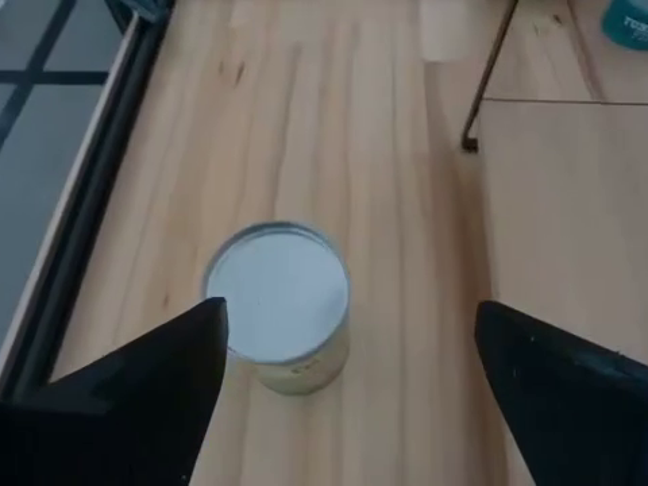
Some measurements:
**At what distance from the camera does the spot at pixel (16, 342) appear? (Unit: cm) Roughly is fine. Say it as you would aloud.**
twenty-eight centimetres

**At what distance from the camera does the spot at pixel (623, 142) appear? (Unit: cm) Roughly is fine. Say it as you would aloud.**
twenty-eight centimetres

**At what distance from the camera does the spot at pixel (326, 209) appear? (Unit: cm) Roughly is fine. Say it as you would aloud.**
thirty-three centimetres

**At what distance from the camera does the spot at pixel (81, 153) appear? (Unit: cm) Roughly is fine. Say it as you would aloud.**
thirty-five centimetres

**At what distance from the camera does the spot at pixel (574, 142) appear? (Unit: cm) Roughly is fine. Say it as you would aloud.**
twenty-eight centimetres

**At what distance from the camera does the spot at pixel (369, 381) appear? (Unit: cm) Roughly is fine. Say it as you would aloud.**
twenty-seven centimetres

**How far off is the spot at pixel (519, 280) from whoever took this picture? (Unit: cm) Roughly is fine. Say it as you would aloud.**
twenty-four centimetres

